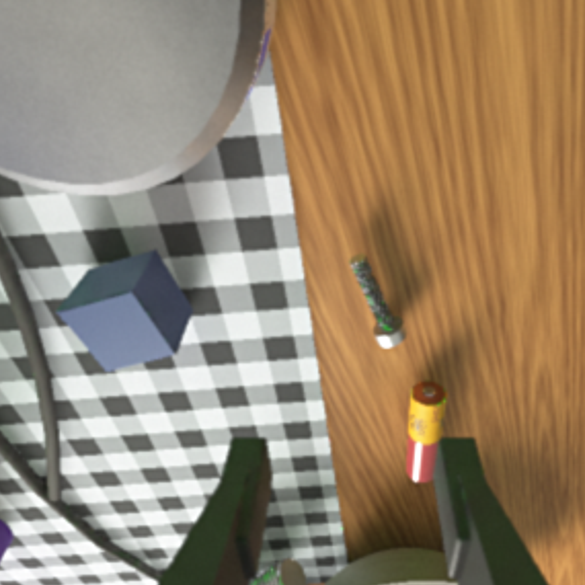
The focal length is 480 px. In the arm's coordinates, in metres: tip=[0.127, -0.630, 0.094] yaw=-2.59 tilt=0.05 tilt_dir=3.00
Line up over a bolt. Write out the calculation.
Bolt: pixel (386, 325)
Going straight down, the gripper lands at: (343, 258)
Error right in the image: about 0.015 m
Error up in the image: about -0.022 m
Image right, in the arm's axes = (cos(yaw), sin(yaw)) = (cos(-2.59), sin(-2.59)) = (-0.852, -0.524)
Image up, in the arm's axes = (-sin(yaw), cos(yaw)) = (0.524, -0.852)
Move = error right * image right + error up * image up = 0.015 * (-0.852, -0.524) + (-0.022) * (0.524, -0.852) = (-0.024, 0.011) m
New position = tip + move = (0.127, -0.630) + (-0.024, 0.011) = (0.103, -0.619) m
Distance to move = sqrt((-0.024)^2 + 0.011^2) = 0.026 m
Lined up to begin with (within 0.02 m)? 0.026 >= 0.02, so no
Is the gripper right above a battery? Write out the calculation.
Battery: pixel (425, 430)
Going straight down, the gripper lands at: (343, 258)
Error right in the image: about 0.032 m
Error up in the image: about -0.072 m
Image right, in the arm's axes = (cos(yaw), sin(yaw)) = (cos(-2.59), sin(-2.59)) = (-0.852, -0.524)
Image up, in the arm's axes = (-sin(yaw), cos(yaw)) = (0.524, -0.852)
Move = error right * image right + error up * image up = 0.032 * (-0.852, -0.524) + (-0.072) * (0.524, -0.852) = (-0.065, 0.045) m
New position = tip + move = (0.127, -0.630) + (-0.065, 0.045) = (0.062, -0.585) m
Distance to move = sqrt((-0.065)^2 + 0.045^2) = 0.079 m
Lined up (within 0.02 m)? 0.079 >= 0.02, so no
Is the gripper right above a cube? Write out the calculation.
Cube: pixel (128, 310)
Going straight down, the gripper lands at: (343, 258)
Error right in the image: about -0.063 m
Error up in the image: about -0.001 m
Image right, in the arm's axes = (cos(yaw), sin(yaw)) = (cos(-2.59), sin(-2.59)) = (-0.852, -0.524)
Image up, in the arm's axes = (-sin(yaw), cos(yaw)) = (0.524, -0.852)
Move = error right * image right + error up * image up = -0.063 * (-0.852, -0.524) + (-0.001) * (0.524, -0.852) = (0.053, 0.034) m
New position = tip + move = (0.127, -0.630) + (0.053, 0.034) = (0.180, -0.596) m
Distance to move = sqrt(0.053^2 + 0.034^2) = 0.063 m
Lined up (within 0.02 m)? 0.063 >= 0.02, so no
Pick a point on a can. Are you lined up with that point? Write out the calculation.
Can: pixel (60, 54)
Going straight down, the gripper lands at: (343, 258)
Error right in the image: about -0.053 m
Error up in the image: about 0.063 m
Image right, in the arm's axes = (cos(yaw), sin(yaw)) = (cos(-2.59), sin(-2.59)) = (-0.852, -0.524)
Image up, in the arm's axes = (-sin(yaw), cos(yaw)) = (0.524, -0.852)
Move = error right * image right + error up * image up = -0.053 * (-0.852, -0.524) + 0.063 * (0.524, -0.852) = (0.078, -0.026) m
New position = tip + move = (0.127, -0.630) + (0.078, -0.026) = (0.205, -0.656) m
Distance to move = sqrt(0.078^2 + (-0.026)^2) = 0.082 m
Lined up (within 0.02 m)? 0.082 >= 0.02, so no
